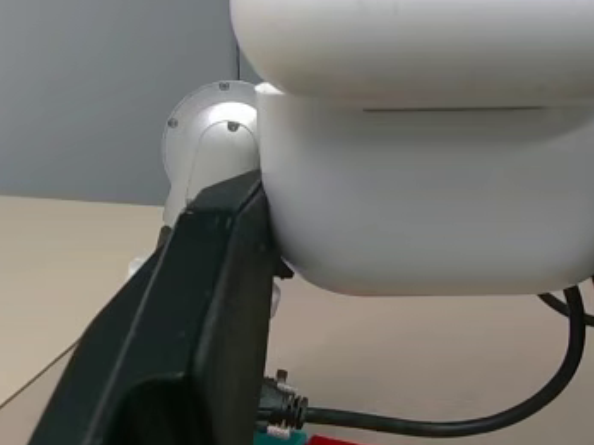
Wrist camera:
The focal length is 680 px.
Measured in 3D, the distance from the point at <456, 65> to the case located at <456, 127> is 1.3 cm.
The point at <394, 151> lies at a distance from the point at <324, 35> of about 2.0 cm.
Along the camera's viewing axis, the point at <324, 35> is 7.0 cm out.
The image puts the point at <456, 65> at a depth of 7.0 cm.
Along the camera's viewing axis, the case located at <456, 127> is 8.1 cm out.
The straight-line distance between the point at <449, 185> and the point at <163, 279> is 3.7 cm.
